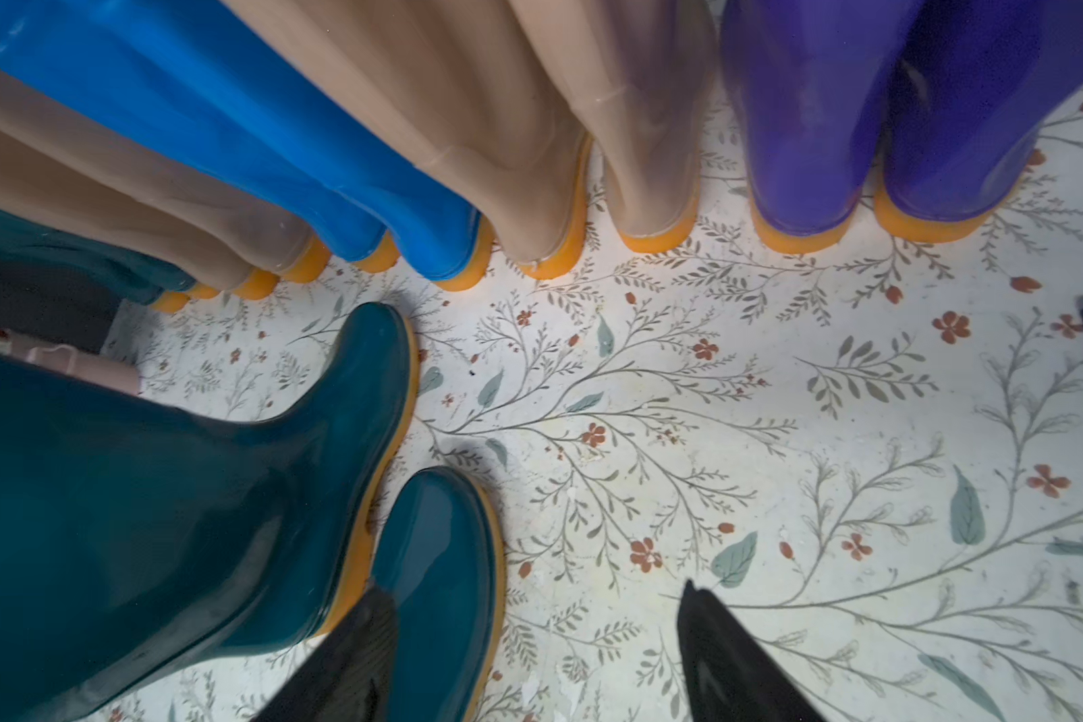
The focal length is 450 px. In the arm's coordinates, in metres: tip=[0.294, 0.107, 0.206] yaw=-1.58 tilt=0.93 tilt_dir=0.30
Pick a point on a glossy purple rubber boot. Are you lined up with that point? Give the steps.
Glossy purple rubber boot: pixel (1023, 24)
Spot straight below the gripper: (673, 584)
Gap right in the image ≈ 0.154 m
Gap up in the image ≈ 0.169 m
Image right, in the arm's axes = (cos(yaw), sin(yaw)) = (cos(-1.58), sin(-1.58)) = (-0.009, -1.000)
Image up, in the arm's axes = (-sin(yaw), cos(yaw)) = (1.000, -0.009)
Move = gap right · image right + gap up · image up = 0.154 · (-0.009, -1.000) + 0.169 · (1.000, -0.009) = (0.168, -0.156) m
Target = tip + move = (0.294, 0.107) + (0.168, -0.156) = (0.462, -0.049) m
Length of the move = √(0.168² + (-0.156)²) = 0.229 m
Lined up (within 0.02 m)? 0.229 ≥ 0.02, so no
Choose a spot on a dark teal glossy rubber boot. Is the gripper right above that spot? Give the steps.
Dark teal glossy rubber boot: pixel (133, 536)
Spot straight below the gripper: (673, 584)
Gap right in the image ≈ -0.221 m
Gap up in the image ≈ 0.018 m
Image right, in the arm's axes = (cos(yaw), sin(yaw)) = (cos(-1.58), sin(-1.58)) = (-0.009, -1.000)
Image up, in the arm's axes = (-sin(yaw), cos(yaw)) = (1.000, -0.009)
Move = gap right · image right + gap up · image up = -0.221 · (-0.009, -1.000) + 0.018 · (1.000, -0.009) = (0.020, 0.221) m
Target = tip + move = (0.294, 0.107) + (0.020, 0.221) = (0.314, 0.328) m
Length of the move = √(0.020² + 0.221²) = 0.222 m
Lined up (within 0.02 m)? 0.222 ≥ 0.02, so no
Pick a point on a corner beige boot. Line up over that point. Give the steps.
Corner beige boot: pixel (403, 33)
Spot straight below the gripper: (673, 584)
Gap right in the image ≈ -0.063 m
Gap up in the image ≈ 0.198 m
Image right, in the arm's axes = (cos(yaw), sin(yaw)) = (cos(-1.58), sin(-1.58)) = (-0.009, -1.000)
Image up, in the arm's axes = (-sin(yaw), cos(yaw)) = (1.000, -0.009)
Move = gap right · image right + gap up · image up = -0.063 · (-0.009, -1.000) + 0.198 · (1.000, -0.009) = (0.199, 0.061) m
Target = tip + move = (0.294, 0.107) + (0.199, 0.061) = (0.493, 0.168) m
Length of the move = √(0.199² + 0.061²) = 0.208 m
Already lined up (within 0.02 m)? 0.208 ≥ 0.02, so no
